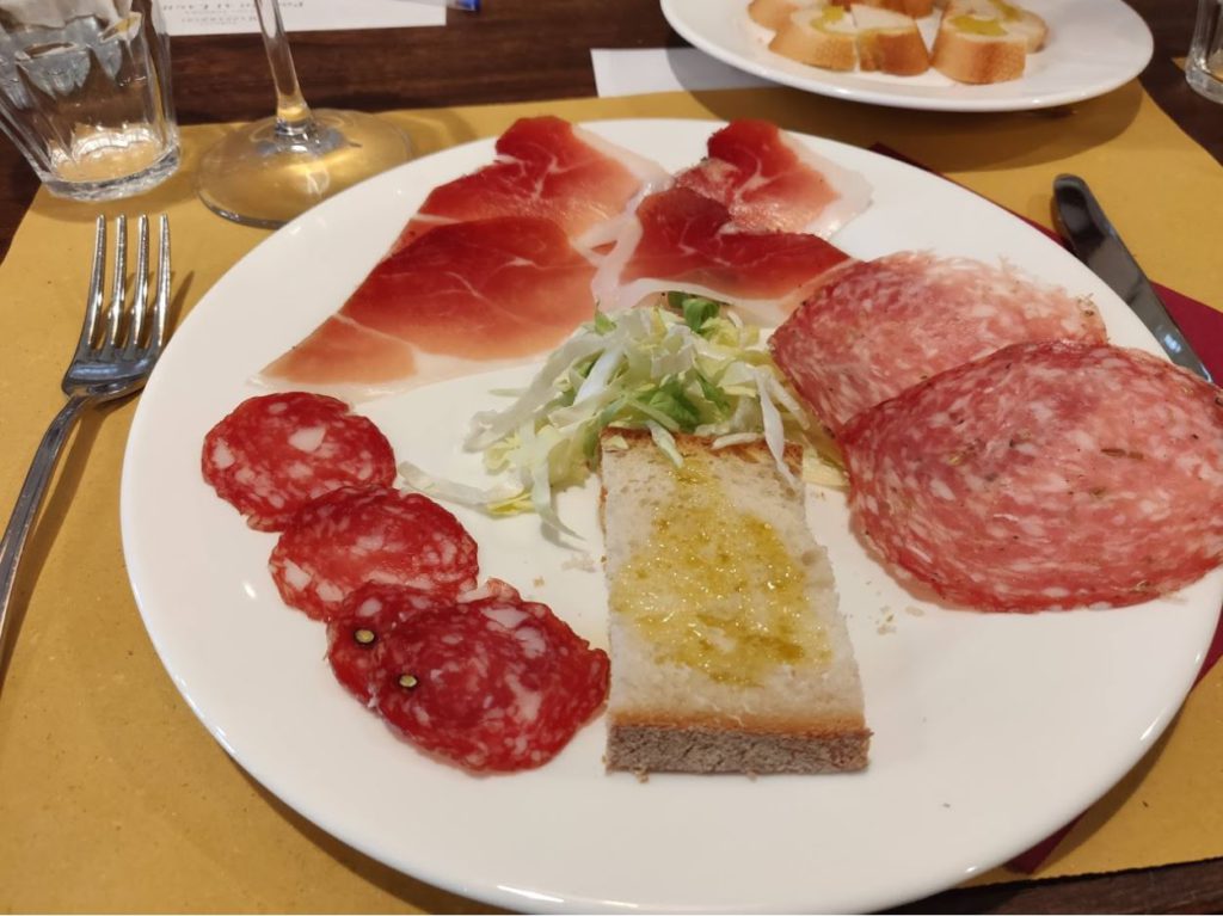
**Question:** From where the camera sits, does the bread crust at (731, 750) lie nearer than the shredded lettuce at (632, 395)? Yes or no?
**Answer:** yes

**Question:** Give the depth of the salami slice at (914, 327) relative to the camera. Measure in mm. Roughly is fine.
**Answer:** 327 mm

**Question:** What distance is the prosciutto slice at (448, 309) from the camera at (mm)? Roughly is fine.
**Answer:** 367 mm

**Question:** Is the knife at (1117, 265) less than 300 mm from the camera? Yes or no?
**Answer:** no

